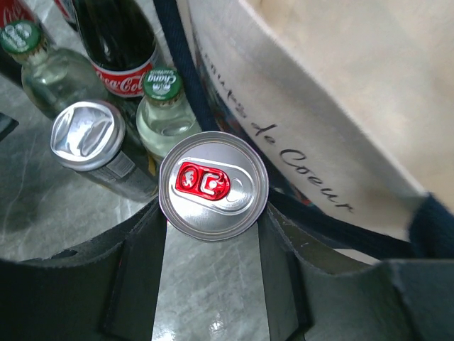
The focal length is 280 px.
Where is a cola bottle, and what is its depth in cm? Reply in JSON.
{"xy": [115, 31], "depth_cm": 18.8}
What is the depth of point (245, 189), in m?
0.13
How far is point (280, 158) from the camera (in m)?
0.17
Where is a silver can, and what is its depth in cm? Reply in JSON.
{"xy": [213, 177], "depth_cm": 13.1}
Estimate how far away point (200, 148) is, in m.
0.14
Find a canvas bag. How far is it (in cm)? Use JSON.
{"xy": [281, 96], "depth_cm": 12.5}
